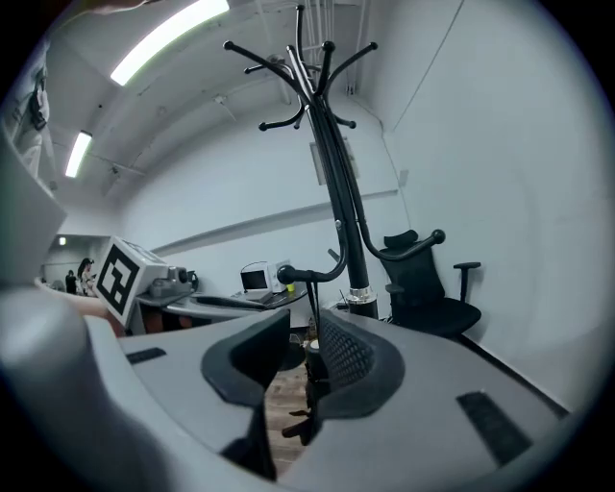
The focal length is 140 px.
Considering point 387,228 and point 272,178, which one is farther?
point 272,178

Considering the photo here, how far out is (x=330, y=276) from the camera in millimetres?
190

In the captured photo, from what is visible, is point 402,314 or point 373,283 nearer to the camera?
point 402,314

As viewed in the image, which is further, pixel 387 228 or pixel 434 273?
pixel 387 228

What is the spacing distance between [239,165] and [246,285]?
1402 millimetres

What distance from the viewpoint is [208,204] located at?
1.613m

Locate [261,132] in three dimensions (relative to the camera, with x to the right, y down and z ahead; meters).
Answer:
(-0.571, -1.387, 1.553)

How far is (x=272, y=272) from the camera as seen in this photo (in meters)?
1.138

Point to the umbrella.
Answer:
(311, 379)

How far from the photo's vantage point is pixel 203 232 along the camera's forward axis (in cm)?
161.4

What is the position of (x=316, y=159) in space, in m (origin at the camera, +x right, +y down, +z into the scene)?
(0.111, -0.901, 1.492)

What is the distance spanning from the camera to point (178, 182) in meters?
1.690

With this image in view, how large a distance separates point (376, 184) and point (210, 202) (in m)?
1.958

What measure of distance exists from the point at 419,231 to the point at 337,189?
146.4 cm

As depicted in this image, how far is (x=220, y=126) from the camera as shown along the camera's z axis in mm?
1628

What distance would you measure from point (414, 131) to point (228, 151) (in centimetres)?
210.7

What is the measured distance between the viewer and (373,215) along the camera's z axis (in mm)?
1420

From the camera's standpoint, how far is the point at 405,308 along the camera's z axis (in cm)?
96.0
